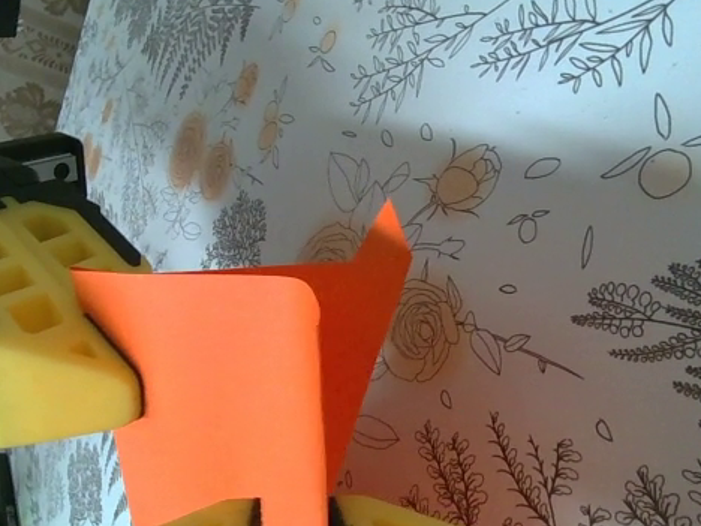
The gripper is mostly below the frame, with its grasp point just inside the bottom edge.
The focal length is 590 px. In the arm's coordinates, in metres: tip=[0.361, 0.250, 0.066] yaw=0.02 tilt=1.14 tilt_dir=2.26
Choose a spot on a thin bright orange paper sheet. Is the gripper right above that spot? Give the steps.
Thin bright orange paper sheet: at (252, 360)
Spot straight below the gripper: (499, 517)
Gap right in the picture: about -0.005 m
Gap up in the picture: about 0.027 m
Picture right, in the arm's axes = (cos(yaw), sin(yaw)) = (cos(0.02), sin(0.02)) = (1.000, 0.020)
Picture up, in the arm's axes = (-sin(yaw), cos(yaw)) = (-0.020, 1.000)
Move = gap right * picture right + gap up * picture up = -0.005 * (1.000, 0.020) + 0.027 * (-0.020, 1.000) = (-0.006, 0.027) m
Goal = tip + move = (0.361, 0.250) + (-0.006, 0.027) = (0.355, 0.277) m
Length of the move = sqrt((-0.006)^2 + 0.027^2) = 0.028 m
Lined up (within 0.02 m)? 0.028 >= 0.02, so no
